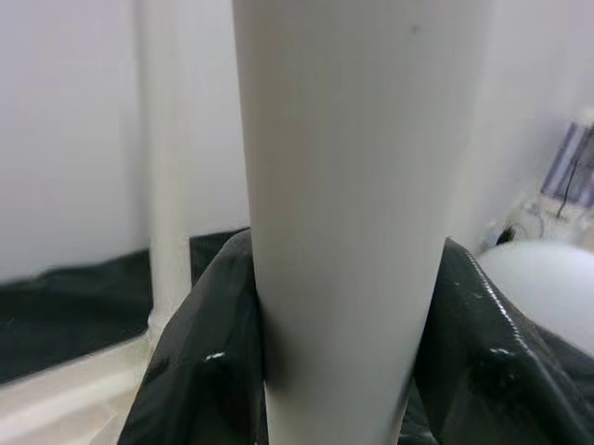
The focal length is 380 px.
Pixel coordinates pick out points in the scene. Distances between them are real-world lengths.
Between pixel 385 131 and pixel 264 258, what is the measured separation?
0.091ft

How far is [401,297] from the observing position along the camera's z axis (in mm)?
60

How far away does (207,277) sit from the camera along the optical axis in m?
0.069

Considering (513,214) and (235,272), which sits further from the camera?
(513,214)

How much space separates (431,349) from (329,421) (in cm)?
2.4

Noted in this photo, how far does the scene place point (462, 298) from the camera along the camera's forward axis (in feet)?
0.200

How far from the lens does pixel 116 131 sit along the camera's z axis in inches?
17.52

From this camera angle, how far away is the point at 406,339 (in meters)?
0.065

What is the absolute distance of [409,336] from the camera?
2.57 inches

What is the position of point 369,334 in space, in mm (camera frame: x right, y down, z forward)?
(11, 19, 62)

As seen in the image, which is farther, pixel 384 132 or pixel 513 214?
pixel 513 214

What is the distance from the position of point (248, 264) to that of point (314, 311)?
17 millimetres

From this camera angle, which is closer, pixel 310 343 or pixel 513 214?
pixel 310 343

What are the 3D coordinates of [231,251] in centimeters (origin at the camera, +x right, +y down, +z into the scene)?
(-1.3, 0.6, 7.4)

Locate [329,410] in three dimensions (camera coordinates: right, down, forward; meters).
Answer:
(0.006, 0.036, 0.071)

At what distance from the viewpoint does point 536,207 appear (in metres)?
0.984

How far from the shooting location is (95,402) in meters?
0.329

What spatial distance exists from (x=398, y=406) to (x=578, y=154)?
1079 mm

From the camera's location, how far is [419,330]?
0.067m
